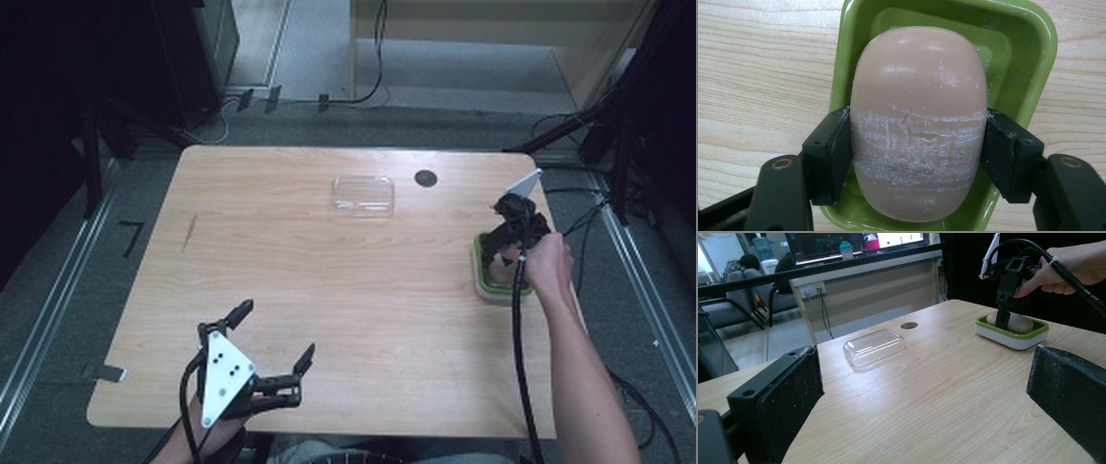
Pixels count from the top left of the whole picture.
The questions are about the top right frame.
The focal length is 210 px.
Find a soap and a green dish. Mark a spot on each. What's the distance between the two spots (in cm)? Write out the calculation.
Soap: pixel (919, 119), depth ≈ 7.2 cm
Green dish: pixel (1035, 53), depth ≈ 9.1 cm
Difference in the image plane ≈ 6.0 cm
Depth difference = 9.1 - 7.2 = 1.9 cm
Total distance = sqrt(difference in the image plane^2 + depth difference^2) = sqrt(6.0^2 + 1.9^2) = 6.3 cm
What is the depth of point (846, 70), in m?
0.097
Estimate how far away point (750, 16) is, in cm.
12.1
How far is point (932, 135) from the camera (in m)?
0.074
